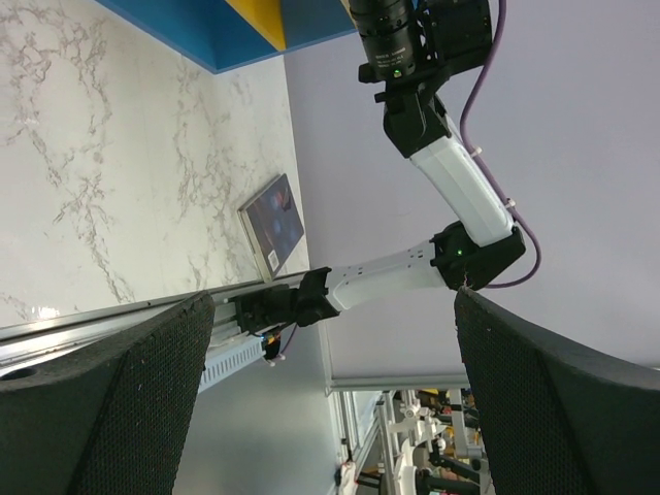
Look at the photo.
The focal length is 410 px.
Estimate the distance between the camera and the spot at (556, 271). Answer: 87.5 centimetres
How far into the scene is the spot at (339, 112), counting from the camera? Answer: 101.0 centimetres
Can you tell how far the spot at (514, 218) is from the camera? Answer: 56.1 centimetres
